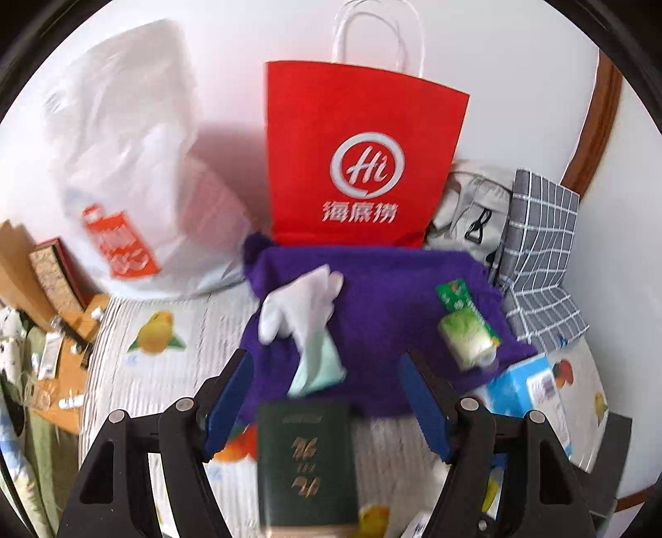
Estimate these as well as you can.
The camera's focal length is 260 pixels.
the grey backpack at pixel 472,207 distance to camera:
0.343 metres
pixel 476,135 distance from pixel 204,379:
0.570 metres
the green tissue pack at pixel 466,337 to the purple towel at pixel 385,298 straight line:
0.123 metres
camera distance difference the green tissue pack at pixel 466,337 vs the white plastic bag at pixel 124,166:
0.143 metres
the green sachet at pixel 455,296 or pixel 204,379 in front:
pixel 204,379
